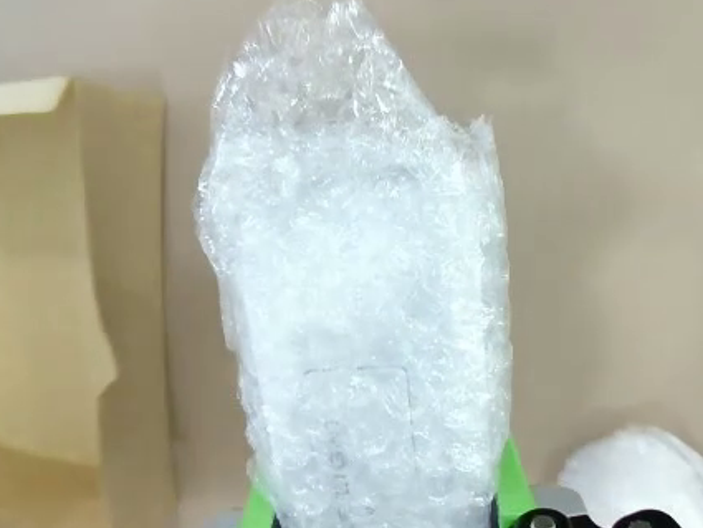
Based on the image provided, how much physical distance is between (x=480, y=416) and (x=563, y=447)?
22.7cm

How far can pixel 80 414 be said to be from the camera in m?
0.34

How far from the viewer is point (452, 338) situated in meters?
0.11

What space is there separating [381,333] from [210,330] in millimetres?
227

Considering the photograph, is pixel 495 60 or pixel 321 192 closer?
pixel 321 192

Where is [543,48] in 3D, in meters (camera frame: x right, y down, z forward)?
(0.093, -0.106, 0.272)

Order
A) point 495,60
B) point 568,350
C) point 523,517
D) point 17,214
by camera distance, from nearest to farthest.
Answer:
point 523,517 → point 495,60 → point 568,350 → point 17,214

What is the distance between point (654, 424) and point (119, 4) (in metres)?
0.38

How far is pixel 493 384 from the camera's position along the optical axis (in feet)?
0.37

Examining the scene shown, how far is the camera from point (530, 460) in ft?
1.02

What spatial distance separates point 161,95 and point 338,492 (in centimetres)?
24.7

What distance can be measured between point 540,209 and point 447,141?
19.9cm

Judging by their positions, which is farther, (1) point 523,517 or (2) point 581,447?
(2) point 581,447

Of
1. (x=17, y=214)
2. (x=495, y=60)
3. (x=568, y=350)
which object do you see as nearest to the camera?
(x=495, y=60)

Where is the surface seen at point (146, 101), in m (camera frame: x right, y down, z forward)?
(-0.101, -0.080, 0.276)

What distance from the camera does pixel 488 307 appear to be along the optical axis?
11.0 cm

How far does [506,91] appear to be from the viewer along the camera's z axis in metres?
0.28

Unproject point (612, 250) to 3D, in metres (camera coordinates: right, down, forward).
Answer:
(0.132, -0.008, 0.285)

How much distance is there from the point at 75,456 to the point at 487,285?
1.093 feet

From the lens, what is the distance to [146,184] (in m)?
0.29

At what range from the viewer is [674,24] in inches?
10.20

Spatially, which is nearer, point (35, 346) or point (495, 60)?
point (495, 60)

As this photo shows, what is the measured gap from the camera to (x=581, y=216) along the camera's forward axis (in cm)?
28.4
